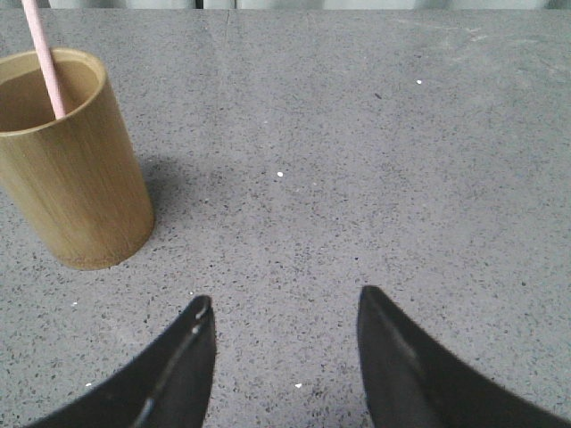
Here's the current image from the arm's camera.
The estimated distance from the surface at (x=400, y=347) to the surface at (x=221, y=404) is 8.1 in.
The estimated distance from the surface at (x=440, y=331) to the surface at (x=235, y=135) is 9.6 in.
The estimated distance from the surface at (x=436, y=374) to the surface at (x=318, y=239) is 10.4 in.
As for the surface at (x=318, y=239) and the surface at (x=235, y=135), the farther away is the surface at (x=235, y=135).
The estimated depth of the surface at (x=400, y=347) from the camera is 3.2 in.
